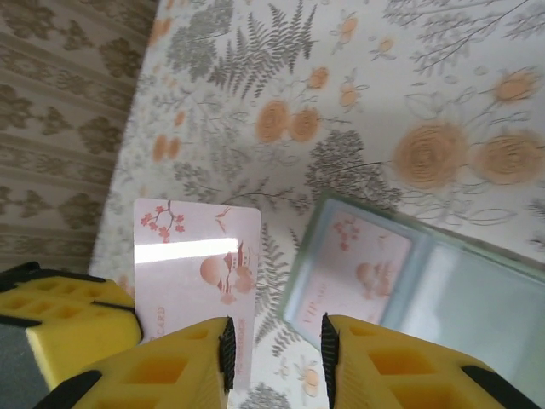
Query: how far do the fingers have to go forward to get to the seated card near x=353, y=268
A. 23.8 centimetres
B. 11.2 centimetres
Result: B. 11.2 centimetres
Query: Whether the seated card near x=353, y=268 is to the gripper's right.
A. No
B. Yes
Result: B. Yes
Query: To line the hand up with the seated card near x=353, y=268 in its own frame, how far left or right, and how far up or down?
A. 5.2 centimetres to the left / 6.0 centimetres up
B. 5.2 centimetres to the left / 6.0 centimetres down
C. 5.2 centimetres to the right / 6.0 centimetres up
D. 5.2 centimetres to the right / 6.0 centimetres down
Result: D. 5.2 centimetres to the right / 6.0 centimetres down
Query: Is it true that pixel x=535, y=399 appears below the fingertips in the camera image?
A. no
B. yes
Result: B. yes
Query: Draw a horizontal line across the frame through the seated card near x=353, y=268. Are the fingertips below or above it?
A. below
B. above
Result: A. below
